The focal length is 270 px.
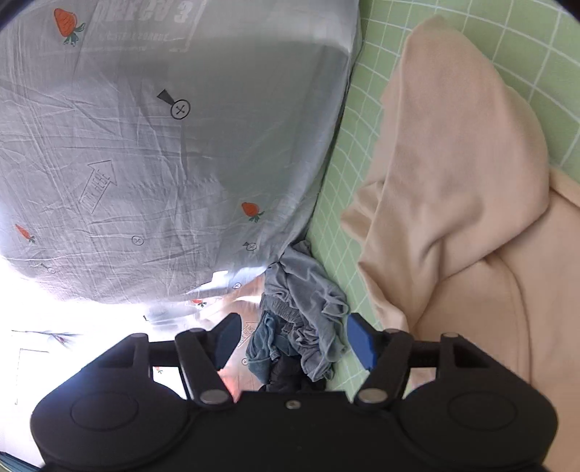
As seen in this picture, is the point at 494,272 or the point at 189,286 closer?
the point at 494,272

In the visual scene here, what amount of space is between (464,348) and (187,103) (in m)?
0.370

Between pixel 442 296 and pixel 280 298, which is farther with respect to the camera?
pixel 280 298

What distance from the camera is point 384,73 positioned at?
281mm

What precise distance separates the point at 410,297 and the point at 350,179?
0.247 m

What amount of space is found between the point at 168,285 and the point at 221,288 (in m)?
0.170

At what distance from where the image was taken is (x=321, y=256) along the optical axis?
577 mm

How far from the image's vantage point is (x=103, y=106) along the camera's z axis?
241 millimetres

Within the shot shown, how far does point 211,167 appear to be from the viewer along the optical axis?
0.391 m

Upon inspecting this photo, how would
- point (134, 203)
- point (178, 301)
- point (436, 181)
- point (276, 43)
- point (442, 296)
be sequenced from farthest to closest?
point (178, 301), point (134, 203), point (276, 43), point (442, 296), point (436, 181)

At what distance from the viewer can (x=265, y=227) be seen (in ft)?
1.955

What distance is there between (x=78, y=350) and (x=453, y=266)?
142.5cm

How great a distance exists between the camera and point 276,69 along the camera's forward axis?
1.049 ft

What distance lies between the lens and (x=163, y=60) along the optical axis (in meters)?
0.230

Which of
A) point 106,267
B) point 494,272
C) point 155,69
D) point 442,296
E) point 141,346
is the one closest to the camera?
point 141,346

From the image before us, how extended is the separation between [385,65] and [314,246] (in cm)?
41.7

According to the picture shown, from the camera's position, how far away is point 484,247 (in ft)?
0.517

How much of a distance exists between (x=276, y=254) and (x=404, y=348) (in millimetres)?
644

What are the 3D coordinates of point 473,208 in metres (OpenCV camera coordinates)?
(0.126, -0.031, 0.159)

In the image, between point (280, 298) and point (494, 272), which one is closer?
point (494, 272)

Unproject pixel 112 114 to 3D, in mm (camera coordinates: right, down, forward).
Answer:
(-238, -178, 256)

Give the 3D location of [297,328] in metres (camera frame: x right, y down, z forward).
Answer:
(0.003, 0.178, 0.612)

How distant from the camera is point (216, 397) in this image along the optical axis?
0.176 ft
